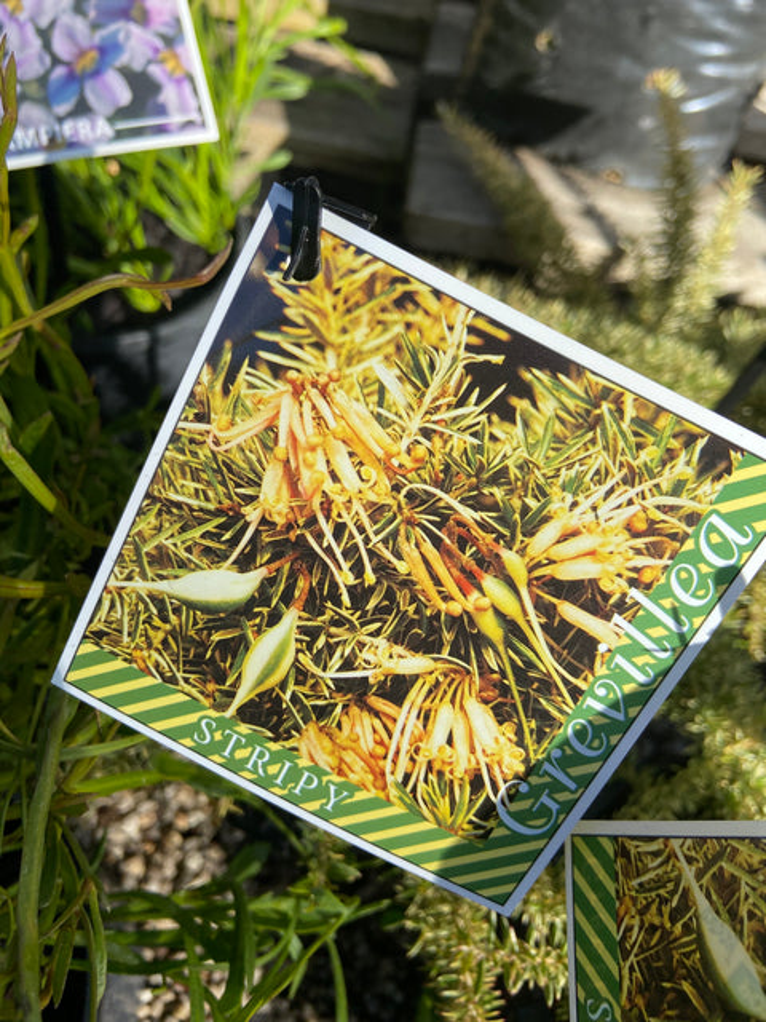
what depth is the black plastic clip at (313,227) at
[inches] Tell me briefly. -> The distance between the lens and the black plastic clip at (313,227) is 7.9 in.
